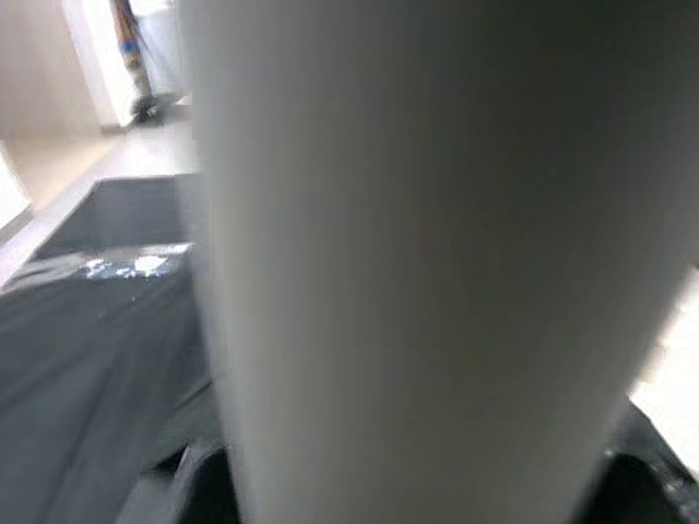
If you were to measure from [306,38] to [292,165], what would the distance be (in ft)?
0.033

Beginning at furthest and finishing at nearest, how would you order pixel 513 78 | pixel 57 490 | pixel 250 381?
pixel 57 490 → pixel 250 381 → pixel 513 78

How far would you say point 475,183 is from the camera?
0.119 feet

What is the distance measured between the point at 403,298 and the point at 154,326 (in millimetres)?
361

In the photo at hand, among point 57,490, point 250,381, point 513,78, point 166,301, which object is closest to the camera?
point 513,78

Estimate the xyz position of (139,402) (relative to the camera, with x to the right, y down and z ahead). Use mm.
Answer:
(-143, 100, 297)

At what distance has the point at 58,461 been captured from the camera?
0.263 meters

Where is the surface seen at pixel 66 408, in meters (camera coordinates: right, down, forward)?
(-0.190, 0.103, 0.294)

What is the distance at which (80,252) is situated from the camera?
45.7 cm

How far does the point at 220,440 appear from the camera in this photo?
62 mm

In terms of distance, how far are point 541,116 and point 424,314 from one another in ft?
0.067

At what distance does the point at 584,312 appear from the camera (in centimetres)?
4.4

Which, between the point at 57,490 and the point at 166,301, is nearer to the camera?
the point at 57,490

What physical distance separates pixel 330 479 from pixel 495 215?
1.69 inches

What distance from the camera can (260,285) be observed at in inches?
1.82

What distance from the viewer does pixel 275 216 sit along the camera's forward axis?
0.136ft

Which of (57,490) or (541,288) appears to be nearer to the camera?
(541,288)

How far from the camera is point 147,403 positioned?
0.971ft

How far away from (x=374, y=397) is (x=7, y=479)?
30.8cm

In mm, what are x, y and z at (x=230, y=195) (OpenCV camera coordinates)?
(-12, -6, 43)

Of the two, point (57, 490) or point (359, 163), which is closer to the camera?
point (359, 163)

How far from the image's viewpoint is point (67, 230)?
49.7 cm

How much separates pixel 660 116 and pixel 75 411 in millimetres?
349
